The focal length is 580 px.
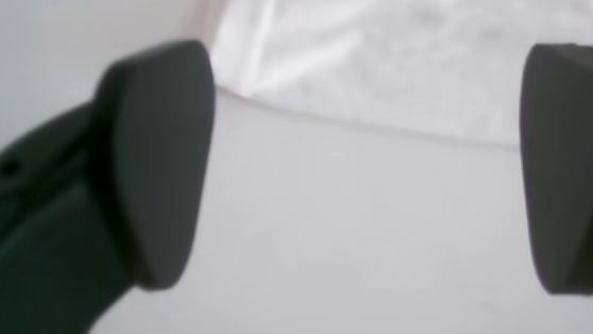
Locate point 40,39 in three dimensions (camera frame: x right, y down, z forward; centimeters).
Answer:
(-9.6, -4.9, 23.2)

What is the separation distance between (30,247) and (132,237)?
1.6cm

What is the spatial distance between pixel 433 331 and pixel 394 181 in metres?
0.052

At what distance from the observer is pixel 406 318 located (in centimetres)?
18.7

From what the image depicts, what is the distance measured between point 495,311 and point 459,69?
3.69 inches

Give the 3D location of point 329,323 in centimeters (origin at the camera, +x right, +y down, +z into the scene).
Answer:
(1.2, 4.9, 18.8)

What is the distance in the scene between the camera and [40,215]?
76mm

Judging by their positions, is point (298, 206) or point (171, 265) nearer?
point (171, 265)

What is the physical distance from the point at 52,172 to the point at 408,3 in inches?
7.38

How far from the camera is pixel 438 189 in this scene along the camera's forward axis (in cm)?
20.3

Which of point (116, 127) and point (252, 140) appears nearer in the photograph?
point (116, 127)

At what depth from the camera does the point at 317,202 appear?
203 mm

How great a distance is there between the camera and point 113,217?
87 millimetres

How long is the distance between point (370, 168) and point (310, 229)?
0.100 ft

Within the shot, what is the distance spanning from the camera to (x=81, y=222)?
0.272ft

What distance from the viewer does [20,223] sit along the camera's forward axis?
0.074 metres

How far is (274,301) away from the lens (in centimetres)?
19.1

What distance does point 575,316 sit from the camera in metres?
0.185

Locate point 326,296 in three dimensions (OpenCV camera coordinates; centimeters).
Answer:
(1.1, 4.2, 19.1)

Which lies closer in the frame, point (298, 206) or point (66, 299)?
point (66, 299)

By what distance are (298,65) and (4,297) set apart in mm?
164
